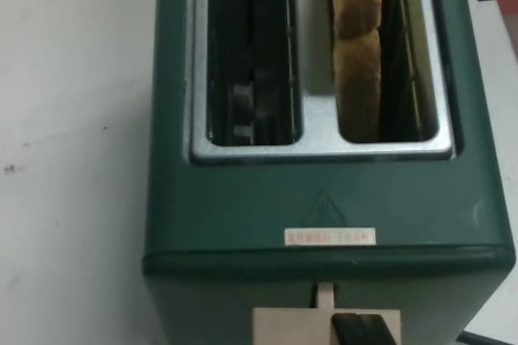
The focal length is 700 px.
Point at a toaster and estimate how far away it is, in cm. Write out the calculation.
Location: (323, 240)
Edge pixels: (150, 162), (496, 162)
Apparent span = 496 - 150 = 346 px
Physical span: about 12.3 cm
Depth = focal length * physical span / apparent span = 700 * 12.3 / 346 = 24.9 cm
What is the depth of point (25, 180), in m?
0.43
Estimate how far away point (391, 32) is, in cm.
30.3
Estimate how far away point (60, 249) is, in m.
0.41
